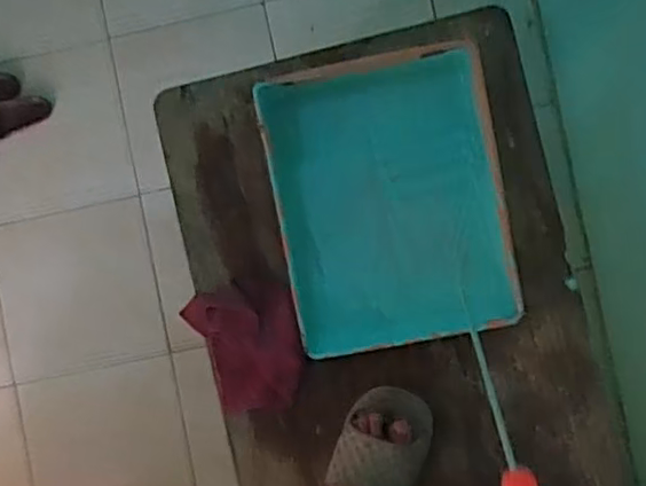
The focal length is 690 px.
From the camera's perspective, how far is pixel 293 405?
0.909 meters

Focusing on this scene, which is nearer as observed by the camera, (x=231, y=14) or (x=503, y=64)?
(x=503, y=64)

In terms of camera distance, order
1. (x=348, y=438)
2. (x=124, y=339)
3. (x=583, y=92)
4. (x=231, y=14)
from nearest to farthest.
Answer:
1. (x=348, y=438)
2. (x=583, y=92)
3. (x=124, y=339)
4. (x=231, y=14)

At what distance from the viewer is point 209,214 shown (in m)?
0.937

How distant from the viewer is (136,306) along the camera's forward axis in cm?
177.4

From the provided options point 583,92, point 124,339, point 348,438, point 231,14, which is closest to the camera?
point 348,438

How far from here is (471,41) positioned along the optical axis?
2.799ft

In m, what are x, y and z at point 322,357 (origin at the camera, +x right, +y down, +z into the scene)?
(-0.001, 0.146, 0.882)

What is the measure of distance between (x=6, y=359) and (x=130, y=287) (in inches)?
14.54

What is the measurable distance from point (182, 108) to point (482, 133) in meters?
0.411

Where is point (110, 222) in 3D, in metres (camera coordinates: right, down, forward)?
(-0.558, -0.053, 1.814)

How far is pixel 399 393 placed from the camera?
2.870ft

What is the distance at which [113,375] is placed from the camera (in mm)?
1758

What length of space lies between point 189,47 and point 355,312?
1303 millimetres

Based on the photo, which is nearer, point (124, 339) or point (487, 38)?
point (487, 38)

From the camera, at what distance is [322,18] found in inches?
71.40

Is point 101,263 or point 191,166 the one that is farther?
point 101,263

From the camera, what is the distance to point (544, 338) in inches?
35.33

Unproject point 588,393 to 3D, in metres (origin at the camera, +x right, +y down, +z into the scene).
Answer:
(0.344, 0.195, 0.895)

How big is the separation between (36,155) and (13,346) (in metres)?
0.502

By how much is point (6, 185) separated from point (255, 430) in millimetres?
1247

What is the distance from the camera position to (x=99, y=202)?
1820 millimetres

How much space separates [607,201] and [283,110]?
0.918 meters
